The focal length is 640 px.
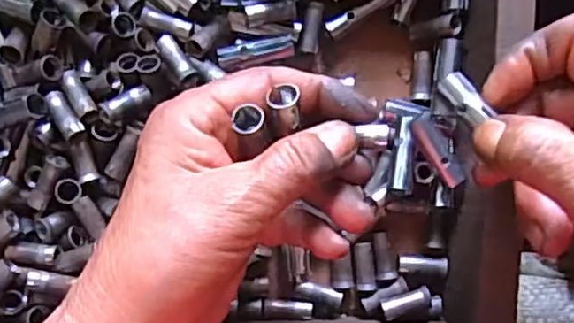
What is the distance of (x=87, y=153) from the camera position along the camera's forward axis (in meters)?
0.299

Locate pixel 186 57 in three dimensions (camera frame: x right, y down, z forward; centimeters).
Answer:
(-4.8, -4.9, 30.4)

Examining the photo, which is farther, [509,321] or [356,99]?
[509,321]

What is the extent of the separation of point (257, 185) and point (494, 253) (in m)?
0.129

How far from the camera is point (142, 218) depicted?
218mm

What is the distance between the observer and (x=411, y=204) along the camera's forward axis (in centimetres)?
32.5

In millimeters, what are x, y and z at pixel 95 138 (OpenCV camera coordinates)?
(-89, -11, 297)

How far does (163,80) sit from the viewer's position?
0.304 m

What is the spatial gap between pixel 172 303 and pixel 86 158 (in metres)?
0.113

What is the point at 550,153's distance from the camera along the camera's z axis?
0.210 metres

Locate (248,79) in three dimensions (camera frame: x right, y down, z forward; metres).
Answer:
(-0.015, -0.031, 0.246)

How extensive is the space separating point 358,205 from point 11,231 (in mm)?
163

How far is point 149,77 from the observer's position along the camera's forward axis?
0.303m

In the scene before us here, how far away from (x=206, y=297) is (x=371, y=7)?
6.80 inches

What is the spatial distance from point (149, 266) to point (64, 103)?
0.118 metres

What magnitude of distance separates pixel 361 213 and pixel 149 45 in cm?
13.9

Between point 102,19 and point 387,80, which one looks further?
point 387,80

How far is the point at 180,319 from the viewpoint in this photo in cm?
22.2

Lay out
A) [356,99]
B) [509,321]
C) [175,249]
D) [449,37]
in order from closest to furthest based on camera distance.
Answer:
[175,249] → [356,99] → [509,321] → [449,37]

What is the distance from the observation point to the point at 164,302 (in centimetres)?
21.2

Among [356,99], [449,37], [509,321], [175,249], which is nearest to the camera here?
[175,249]

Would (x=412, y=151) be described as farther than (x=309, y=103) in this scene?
Yes

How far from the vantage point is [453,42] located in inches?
12.32
